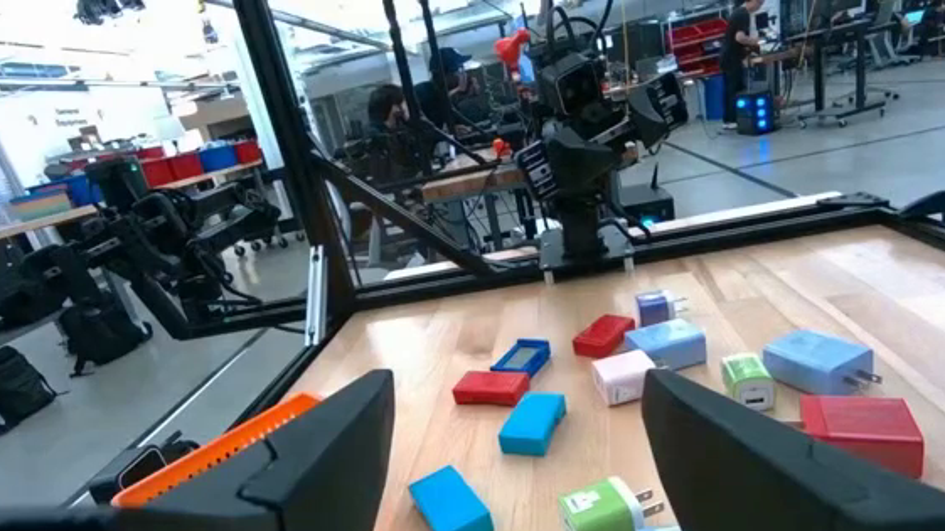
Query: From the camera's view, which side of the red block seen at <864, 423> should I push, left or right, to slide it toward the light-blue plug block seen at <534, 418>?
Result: right
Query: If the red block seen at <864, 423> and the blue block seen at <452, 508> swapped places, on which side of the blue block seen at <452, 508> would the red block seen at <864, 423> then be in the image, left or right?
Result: left
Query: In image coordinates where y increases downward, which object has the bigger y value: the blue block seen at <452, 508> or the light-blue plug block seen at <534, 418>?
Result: the blue block
